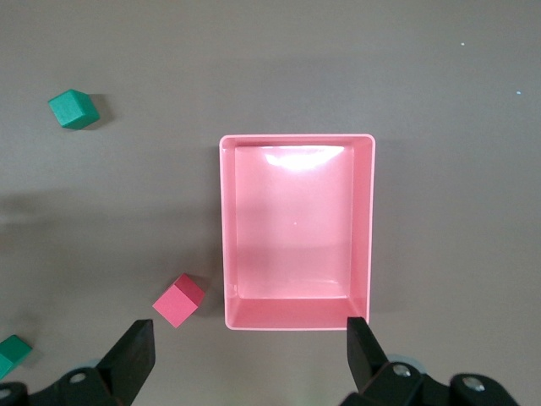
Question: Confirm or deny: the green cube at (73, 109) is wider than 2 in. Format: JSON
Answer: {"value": true}

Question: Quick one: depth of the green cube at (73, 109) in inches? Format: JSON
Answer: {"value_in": 22}

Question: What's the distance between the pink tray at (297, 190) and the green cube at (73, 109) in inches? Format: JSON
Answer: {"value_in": 16}

